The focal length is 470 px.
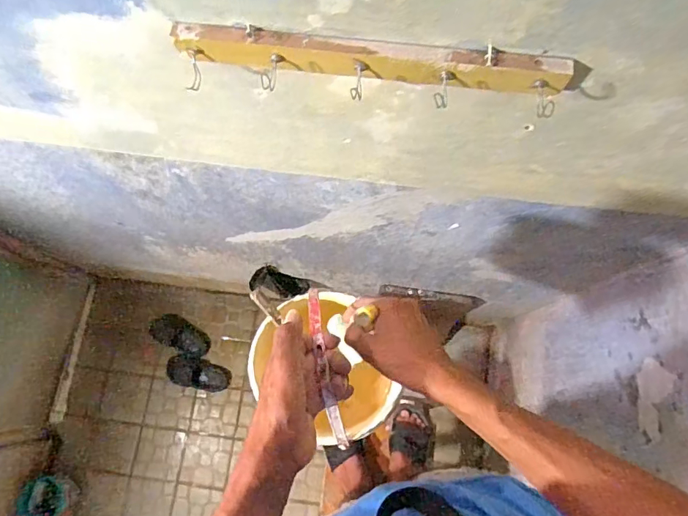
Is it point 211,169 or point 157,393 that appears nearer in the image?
point 211,169

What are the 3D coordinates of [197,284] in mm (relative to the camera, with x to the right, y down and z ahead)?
(-604, 111, 1948)

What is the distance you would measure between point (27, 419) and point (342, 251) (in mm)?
1588

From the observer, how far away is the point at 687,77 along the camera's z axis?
454 millimetres

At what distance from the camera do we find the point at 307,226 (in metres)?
1.054

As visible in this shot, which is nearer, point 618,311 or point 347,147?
point 347,147

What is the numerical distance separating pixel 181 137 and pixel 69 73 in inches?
6.60

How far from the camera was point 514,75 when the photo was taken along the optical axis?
0.468 meters

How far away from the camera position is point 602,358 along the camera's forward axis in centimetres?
111.3

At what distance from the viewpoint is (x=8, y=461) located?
6.020ft

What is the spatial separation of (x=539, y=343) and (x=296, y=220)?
3.171 ft

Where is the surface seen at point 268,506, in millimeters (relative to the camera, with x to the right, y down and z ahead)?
(-55, 182, 345)

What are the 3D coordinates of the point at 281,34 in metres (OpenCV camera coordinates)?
(-0.062, -0.221, 0.465)

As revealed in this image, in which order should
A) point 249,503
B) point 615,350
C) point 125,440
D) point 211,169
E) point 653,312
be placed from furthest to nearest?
point 125,440 → point 615,350 → point 653,312 → point 211,169 → point 249,503

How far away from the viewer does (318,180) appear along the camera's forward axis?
0.820 meters

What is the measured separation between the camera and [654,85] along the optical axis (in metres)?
0.468

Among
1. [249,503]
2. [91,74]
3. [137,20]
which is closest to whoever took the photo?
[249,503]

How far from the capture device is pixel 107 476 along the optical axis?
2.001m

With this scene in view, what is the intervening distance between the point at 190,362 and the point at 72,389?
504 mm

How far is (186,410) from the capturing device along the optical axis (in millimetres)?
2091

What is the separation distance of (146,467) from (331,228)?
1.615 m

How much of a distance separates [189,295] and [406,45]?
6.190 ft

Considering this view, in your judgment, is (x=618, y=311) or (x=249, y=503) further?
(x=618, y=311)
